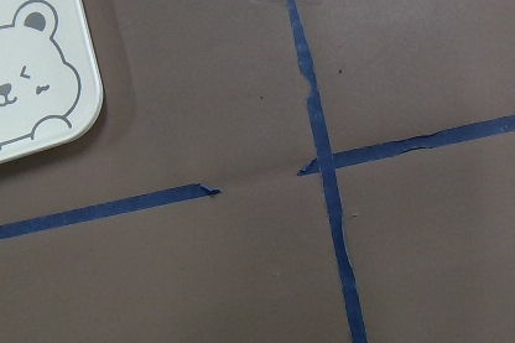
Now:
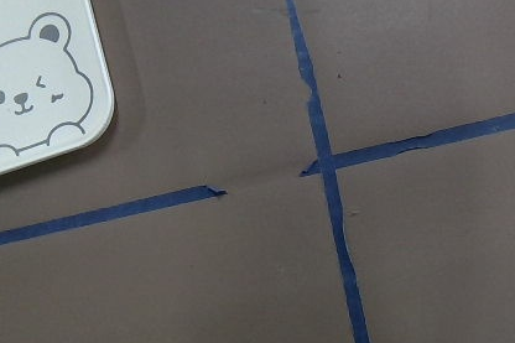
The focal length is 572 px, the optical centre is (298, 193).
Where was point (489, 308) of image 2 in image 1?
[494, 316]
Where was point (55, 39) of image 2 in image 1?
[40, 27]
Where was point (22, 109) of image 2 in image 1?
[5, 101]
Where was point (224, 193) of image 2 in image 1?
[218, 192]
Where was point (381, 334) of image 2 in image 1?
[381, 342]
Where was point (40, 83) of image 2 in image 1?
[24, 74]
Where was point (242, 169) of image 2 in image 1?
[237, 167]
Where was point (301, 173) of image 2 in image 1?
[299, 173]
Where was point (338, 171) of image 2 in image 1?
[338, 171]
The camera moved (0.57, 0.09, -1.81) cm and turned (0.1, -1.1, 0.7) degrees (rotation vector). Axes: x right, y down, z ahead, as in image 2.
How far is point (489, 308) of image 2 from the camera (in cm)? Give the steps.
In image 1: (494, 316)
Lens distortion: small
Without the rotation = (494, 316) rotated by (-0.1, 1.1, -0.7) degrees = (508, 315)
Parallax in x = 508 − 489 = 19 px
Pixels from centre = 508 − 298 = 210 px
Depth = (focal length × move right − pixels from centre × move ahead) / parallax = (572 × 0.57 − 210 × (-1.81)) / 19 = (326.04 − (-380.1)) / 19 = 706.14 / 19 = 37.2 cm
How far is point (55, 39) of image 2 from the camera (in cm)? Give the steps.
In image 1: (40, 27)
Lens distortion: small
Without the rotation = (40, 27) rotated by (-0.1, 1.1, -0.7) degrees = (51, 33)
Parallax in y = 33 − 39 = -6 px, too small to triangulate
Depth ≈ 43.0 cm
